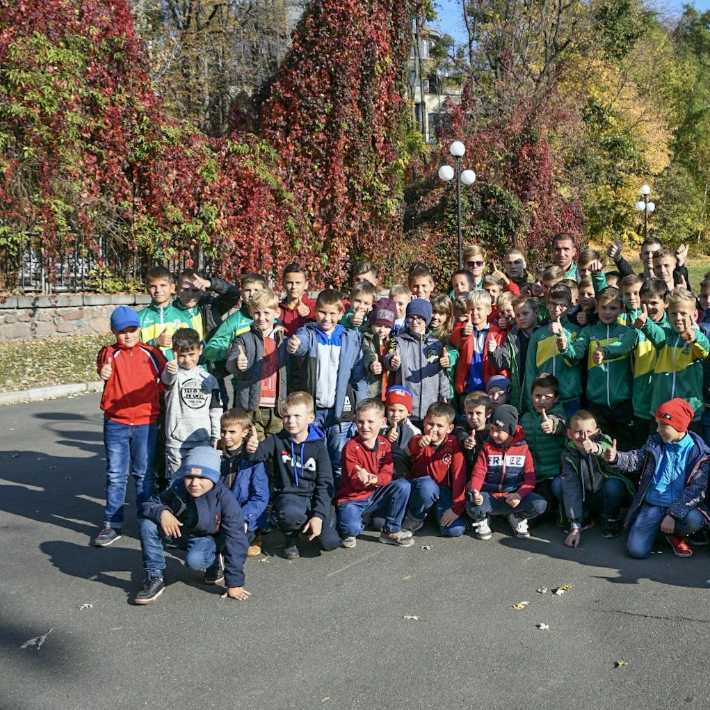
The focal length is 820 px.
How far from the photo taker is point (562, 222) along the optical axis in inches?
1194

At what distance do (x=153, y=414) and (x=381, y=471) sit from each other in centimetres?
177

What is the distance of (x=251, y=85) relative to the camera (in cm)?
2480

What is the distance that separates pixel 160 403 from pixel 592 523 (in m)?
3.42

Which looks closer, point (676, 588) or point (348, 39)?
point (676, 588)

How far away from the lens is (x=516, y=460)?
6145 millimetres

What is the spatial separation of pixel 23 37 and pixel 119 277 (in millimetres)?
5002

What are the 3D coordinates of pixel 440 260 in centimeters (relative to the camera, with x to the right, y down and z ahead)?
(274, -303, 2614)

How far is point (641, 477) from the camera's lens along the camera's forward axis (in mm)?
5824

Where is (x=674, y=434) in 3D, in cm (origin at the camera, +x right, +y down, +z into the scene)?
(220, 55, 562)

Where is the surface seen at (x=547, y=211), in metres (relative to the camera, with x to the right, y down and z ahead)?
(6.89, -5.15, 29.16)

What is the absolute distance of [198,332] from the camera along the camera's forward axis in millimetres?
6805

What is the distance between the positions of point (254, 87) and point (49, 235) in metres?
8.89

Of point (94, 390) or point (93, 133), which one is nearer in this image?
point (94, 390)

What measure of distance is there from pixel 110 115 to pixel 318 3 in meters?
6.09

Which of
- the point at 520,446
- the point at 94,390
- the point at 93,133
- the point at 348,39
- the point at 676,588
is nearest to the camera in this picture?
the point at 676,588

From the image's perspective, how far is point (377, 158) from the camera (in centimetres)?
2119

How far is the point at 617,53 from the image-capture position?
39.3m

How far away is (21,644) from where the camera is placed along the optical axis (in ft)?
14.3

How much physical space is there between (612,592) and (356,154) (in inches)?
669

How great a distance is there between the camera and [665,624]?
448 centimetres

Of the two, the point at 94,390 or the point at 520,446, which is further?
the point at 94,390

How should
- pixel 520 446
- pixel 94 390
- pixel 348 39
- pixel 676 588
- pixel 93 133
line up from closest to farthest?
pixel 676 588
pixel 520 446
pixel 94 390
pixel 93 133
pixel 348 39
